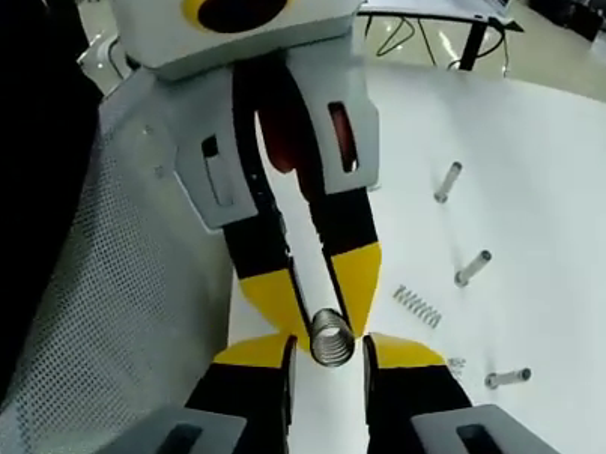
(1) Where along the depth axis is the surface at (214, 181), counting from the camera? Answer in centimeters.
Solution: Around 11.6 cm.
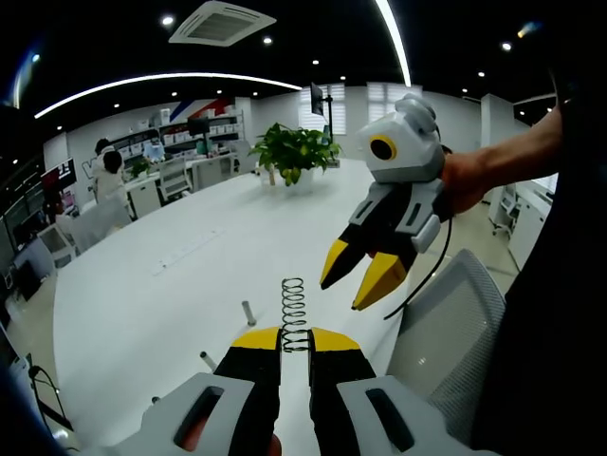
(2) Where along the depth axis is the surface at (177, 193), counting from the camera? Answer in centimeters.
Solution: Around 260.2 cm.
